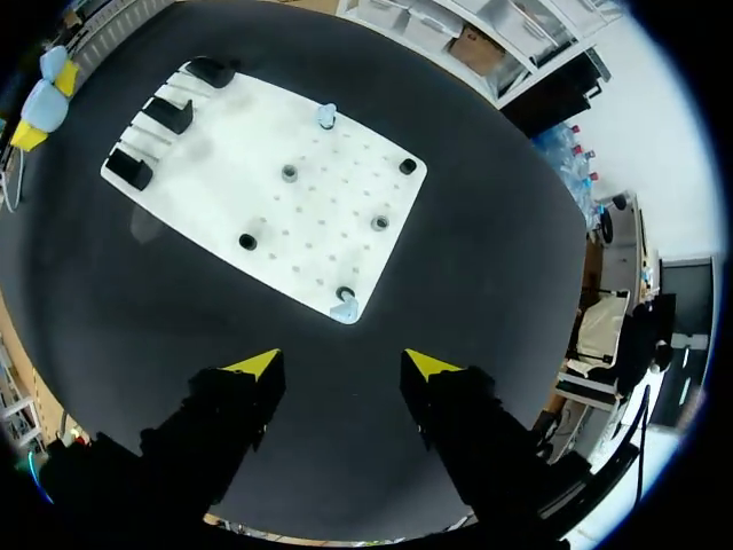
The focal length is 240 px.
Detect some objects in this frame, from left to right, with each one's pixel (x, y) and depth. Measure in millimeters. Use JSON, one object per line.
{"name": "white plastic pegboard", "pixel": [308, 211], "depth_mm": 178}
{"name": "light blue plastic part", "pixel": [326, 114], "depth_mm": 155}
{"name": "light blue plastic part", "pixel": [347, 312], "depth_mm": 155}

